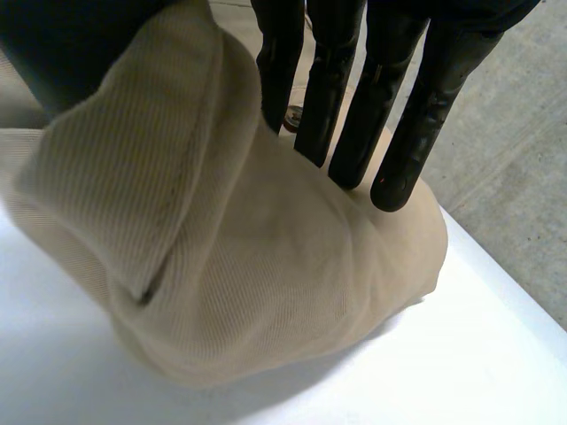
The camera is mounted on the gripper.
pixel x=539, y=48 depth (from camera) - 52.0 centimeters.
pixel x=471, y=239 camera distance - 53.8 centimeters.
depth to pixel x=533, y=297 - 49.9 centimeters.
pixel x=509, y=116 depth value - 53.9 centimeters.
